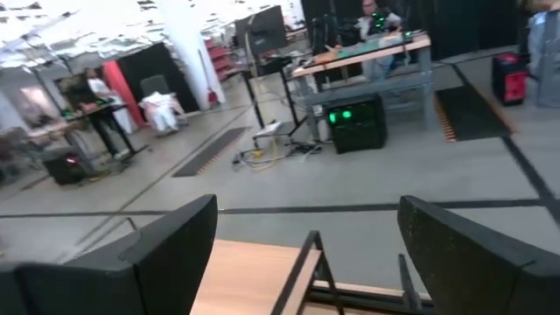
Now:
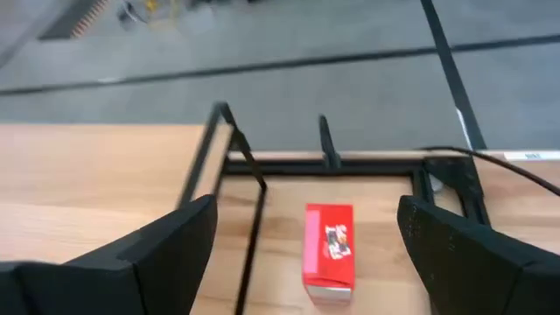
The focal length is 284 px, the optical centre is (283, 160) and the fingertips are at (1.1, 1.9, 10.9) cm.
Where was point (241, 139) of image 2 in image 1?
[327, 264]
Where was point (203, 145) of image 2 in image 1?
[298, 263]
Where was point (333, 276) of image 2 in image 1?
out of view
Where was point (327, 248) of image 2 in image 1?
out of view
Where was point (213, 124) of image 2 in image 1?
[308, 247]
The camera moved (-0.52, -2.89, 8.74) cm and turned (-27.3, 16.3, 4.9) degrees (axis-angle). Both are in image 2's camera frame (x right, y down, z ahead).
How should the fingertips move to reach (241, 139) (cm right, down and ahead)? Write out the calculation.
Same point in image 1: (327, 264)
Lens distortion: small
With the camera's turn undone = (327, 264) rotated by (27.3, -16.3, -4.9) degrees = (247, 123)
Parallax in y = 123 - 139 = -16 px
Pixels from centre = 123 - 160 = -37 px
Depth = (focal length * move down - pixels from centre * move ahead) / parallax = (284 * (-2.89) - (-37) * 8.74) / (-16) = (-820.76 - (-323.38)) / (-16) = -497.38 / (-16) = 31.1 cm
Right of the camera = (x - centre x) * depth / focal length = (241 - 283) * 31.1 / 284 = -4.6 cm
Down from the camera = (y - centre y) * depth / focal length = (139 - 160) * 31.1 / 284 = -2.3 cm
From the fingertips = (right, down, depth) - fingertips = (-4.6, -2.3, 31.1) - (1.1, 1.9, 10.9) = (-5.7, -4.2, 20.2) cm
Would closing now pinch that exact spot? no
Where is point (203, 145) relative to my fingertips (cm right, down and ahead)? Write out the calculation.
Same point in image 1: (298, 263)
Lens distortion: small
With the camera's turn undone = (298, 263) rotated by (27.3, -16.3, -4.9) degrees = (219, 125)
Parallax in y = 125 - 145 = -20 px
Pixels from centre = 125 - 160 = -35 px
Depth = (focal length * move down - pixels from centre * move ahead) / parallax = (284 * (-2.89) - (-35) * 8.74) / (-20) = (-820.76 - (-305.9)) / (-20) = -514.86 / (-20) = 25.7 cm
Right of the camera = (x - centre x) * depth / focal length = (203 - 283) * 25.7 / 284 = -7.2 cm
Down from the camera = (y - centre y) * depth / focal length = (145 - 160) * 25.7 / 284 = -1.4 cm
From the fingertips = (right, down, depth) - fingertips = (-7.2, -1.4, 25.7) - (1.1, 1.9, 10.9) = (-8.3, -3.3, 14.8) cm
Would closing now pinch that exact spot? no
